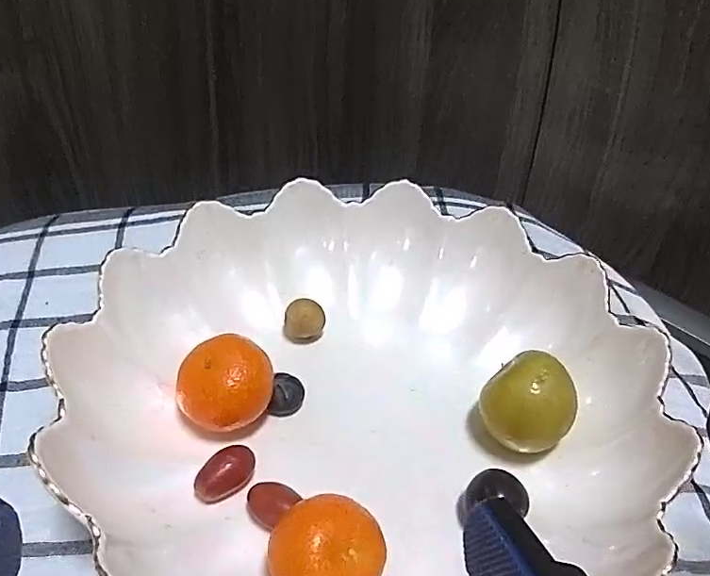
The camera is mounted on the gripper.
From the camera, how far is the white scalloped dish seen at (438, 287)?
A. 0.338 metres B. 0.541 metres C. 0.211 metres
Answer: A
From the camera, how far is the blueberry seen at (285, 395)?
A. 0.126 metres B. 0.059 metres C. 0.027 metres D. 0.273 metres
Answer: D
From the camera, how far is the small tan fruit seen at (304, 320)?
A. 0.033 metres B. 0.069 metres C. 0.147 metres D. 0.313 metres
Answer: D
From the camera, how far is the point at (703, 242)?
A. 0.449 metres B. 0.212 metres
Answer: A
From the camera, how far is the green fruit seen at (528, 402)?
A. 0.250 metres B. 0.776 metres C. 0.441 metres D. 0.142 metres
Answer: A
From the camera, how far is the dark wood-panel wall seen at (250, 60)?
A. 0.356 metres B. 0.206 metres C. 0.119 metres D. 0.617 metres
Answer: D
